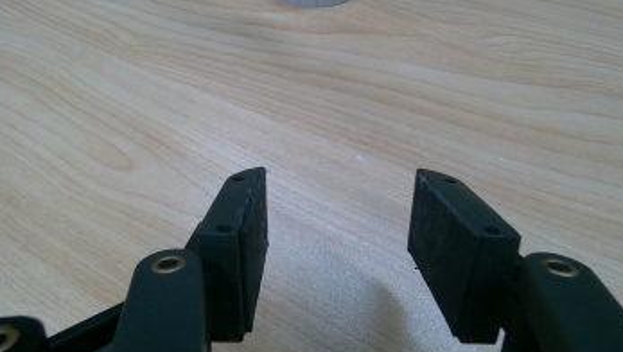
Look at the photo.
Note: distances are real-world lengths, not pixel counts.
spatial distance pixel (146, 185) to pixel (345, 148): 8 centimetres
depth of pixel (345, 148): 15 centimetres
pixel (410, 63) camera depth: 19 centimetres
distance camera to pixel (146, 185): 14 centimetres
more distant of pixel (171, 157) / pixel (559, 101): pixel (559, 101)
